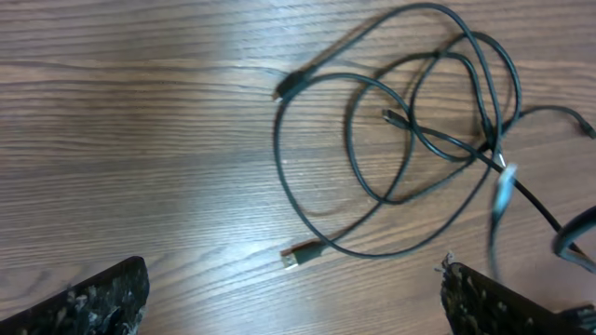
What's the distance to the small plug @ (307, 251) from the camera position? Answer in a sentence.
In this image, the depth of the small plug @ (307, 251) is roughly 11.8 inches.
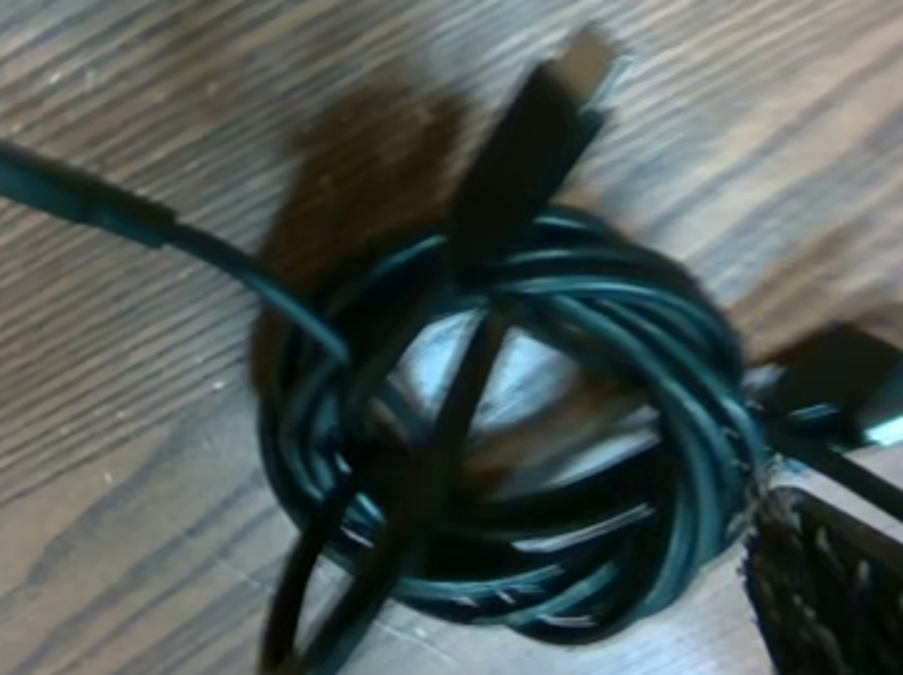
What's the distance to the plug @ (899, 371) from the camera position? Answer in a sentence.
In this image, the depth of the plug @ (899, 371) is roughly 6.6 inches.
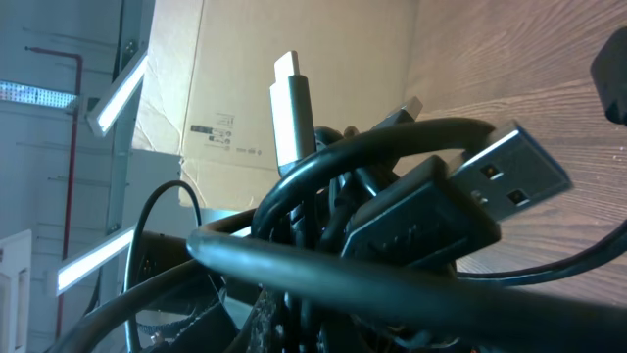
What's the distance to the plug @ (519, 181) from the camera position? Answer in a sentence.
In this image, the depth of the plug @ (519, 181) is roughly 3.0 inches.
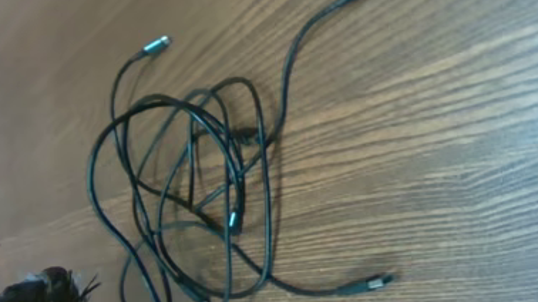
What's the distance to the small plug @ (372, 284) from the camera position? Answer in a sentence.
In this image, the depth of the small plug @ (372, 284) is roughly 12.2 inches.
